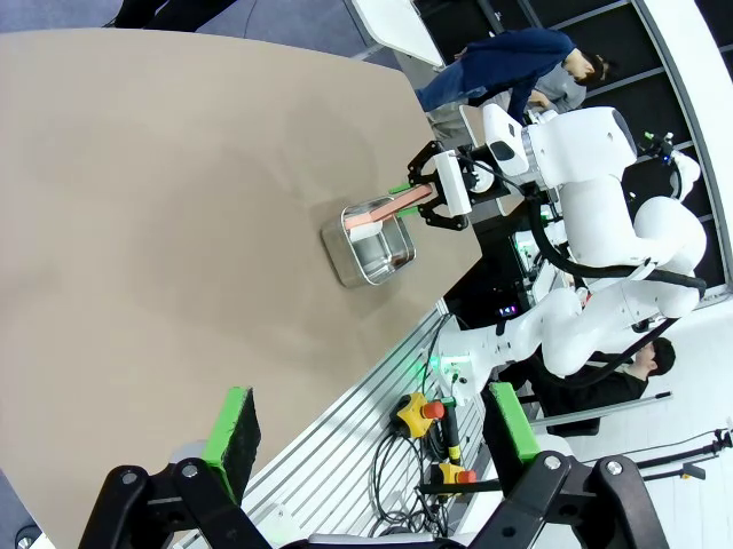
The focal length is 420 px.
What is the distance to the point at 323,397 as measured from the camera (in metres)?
0.556

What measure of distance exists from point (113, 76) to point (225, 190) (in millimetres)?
215

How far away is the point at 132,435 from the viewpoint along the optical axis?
33.9cm

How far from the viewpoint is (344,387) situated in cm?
59.3

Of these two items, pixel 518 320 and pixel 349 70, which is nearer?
pixel 349 70

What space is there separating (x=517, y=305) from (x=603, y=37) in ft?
9.328

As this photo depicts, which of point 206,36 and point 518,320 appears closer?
point 206,36

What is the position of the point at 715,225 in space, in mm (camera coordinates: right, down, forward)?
(3512, -554, 3082)

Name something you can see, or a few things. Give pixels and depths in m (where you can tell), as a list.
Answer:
- table (162, 206): 0.430 m
- pan (369, 243)

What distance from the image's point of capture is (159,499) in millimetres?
89

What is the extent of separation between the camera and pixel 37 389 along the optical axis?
27.6 centimetres

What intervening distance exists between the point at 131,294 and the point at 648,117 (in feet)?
14.083

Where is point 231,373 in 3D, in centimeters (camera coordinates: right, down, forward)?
(-15.3, 10.6, 45.3)

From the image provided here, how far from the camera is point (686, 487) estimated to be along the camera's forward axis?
5.802 feet

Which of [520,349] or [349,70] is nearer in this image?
[349,70]

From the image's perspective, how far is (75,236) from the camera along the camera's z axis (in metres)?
0.339

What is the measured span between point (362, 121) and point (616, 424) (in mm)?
3000

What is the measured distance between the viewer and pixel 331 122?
0.746 meters
